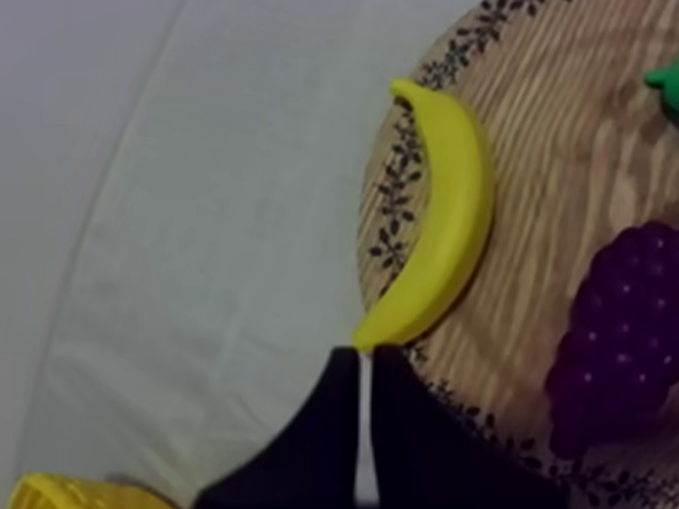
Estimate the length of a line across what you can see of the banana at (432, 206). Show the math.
Real size ≈ 14.2 cm
Opposite edges: (412, 338), (450, 95)
Apparent size = √((450 - 412)² + (338 - 95)²) = 246 px
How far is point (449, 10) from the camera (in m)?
0.358
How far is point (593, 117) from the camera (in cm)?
29.6
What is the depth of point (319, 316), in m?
0.364
